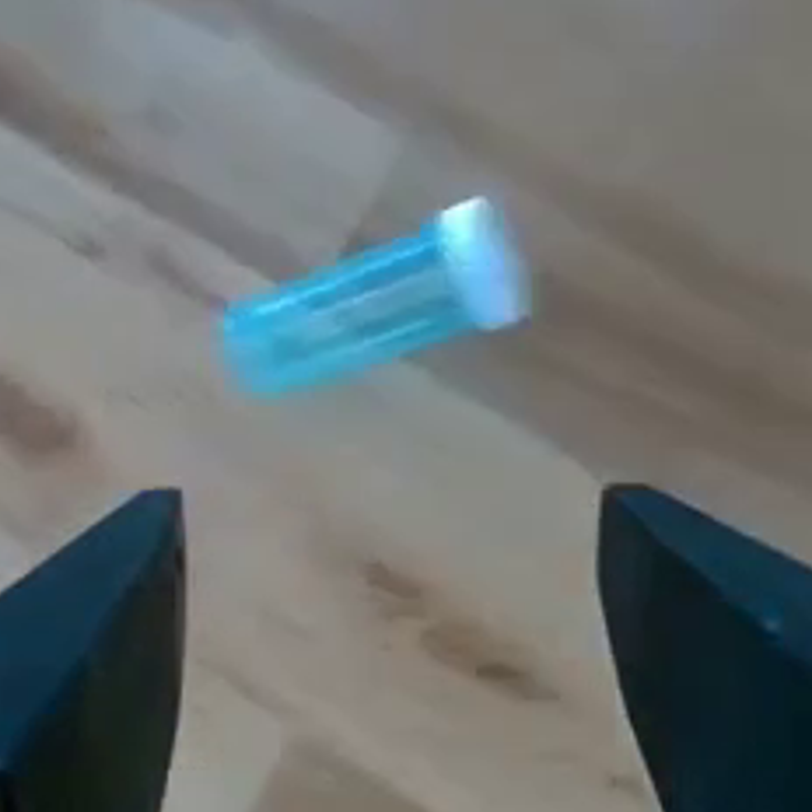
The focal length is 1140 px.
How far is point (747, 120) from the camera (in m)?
0.224
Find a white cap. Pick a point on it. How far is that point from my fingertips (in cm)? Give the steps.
Where the fingertips would meet: pixel (414, 531), depth ≈ 10.9 cm
White cap: pixel (484, 267), depth ≈ 22.7 cm
Ahead = object depth - fingertip depth = 22.7 - 10.9 = 11.8 cm
Right of the fingertips ≈ 2.5 cm
Down from the fingertips ≈ -3.3 cm
Distance = √(ahead² + right² + down²) = √(11.8² + 2.5² + (-3.3)²) = 12.5 cm
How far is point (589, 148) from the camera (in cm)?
23.5
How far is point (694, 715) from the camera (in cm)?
8.6
